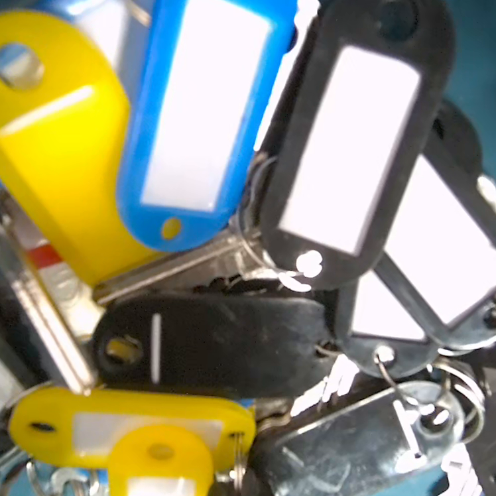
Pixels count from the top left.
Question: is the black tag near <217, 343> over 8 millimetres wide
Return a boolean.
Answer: True

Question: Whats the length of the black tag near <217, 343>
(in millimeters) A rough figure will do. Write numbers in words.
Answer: Forty-three millimetres

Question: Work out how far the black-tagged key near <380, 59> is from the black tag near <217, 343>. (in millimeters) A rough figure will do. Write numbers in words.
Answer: Fifty-four millimetres

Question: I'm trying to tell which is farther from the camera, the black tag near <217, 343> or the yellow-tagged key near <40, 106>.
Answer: The black tag

